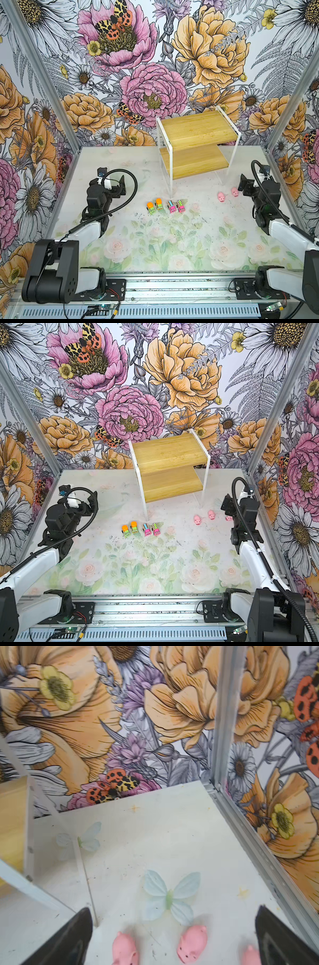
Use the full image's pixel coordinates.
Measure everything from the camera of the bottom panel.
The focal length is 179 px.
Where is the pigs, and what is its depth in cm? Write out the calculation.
Position in the image: (124, 948)
Edge pixels: (112, 948), (136, 948)
Size in pixels = 136 - 112 = 24 px
Real size ≈ 3.3 cm
Depth = focal length × real size / size in pixels = 179 × 3.3 / 24 = 24.6 cm
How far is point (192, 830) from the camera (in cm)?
40.1
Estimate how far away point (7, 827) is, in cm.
21.1
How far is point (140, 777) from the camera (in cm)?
50.2
